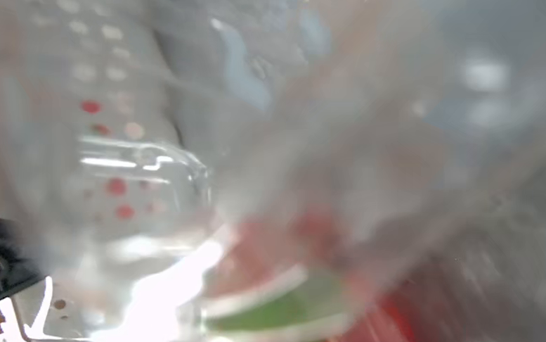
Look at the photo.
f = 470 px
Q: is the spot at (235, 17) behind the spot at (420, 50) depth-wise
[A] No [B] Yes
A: [B] Yes
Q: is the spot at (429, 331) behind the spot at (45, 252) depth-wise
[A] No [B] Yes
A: [A] No
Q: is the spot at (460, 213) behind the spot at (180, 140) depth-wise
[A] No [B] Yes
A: [A] No
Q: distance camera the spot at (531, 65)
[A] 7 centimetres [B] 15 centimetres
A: [A] 7 centimetres
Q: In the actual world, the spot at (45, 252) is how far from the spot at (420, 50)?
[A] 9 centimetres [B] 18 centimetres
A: [B] 18 centimetres
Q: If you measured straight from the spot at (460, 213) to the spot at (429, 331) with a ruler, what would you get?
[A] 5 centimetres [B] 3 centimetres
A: [B] 3 centimetres
